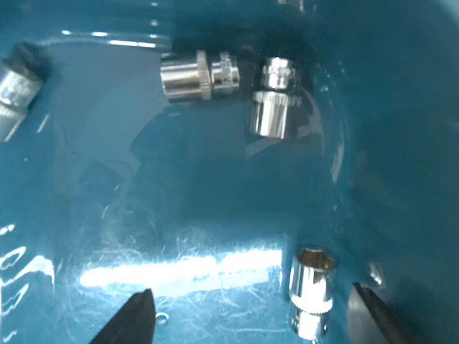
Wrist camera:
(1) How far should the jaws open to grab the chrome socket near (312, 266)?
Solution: 1.7 cm
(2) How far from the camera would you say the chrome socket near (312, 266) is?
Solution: 11.4 cm
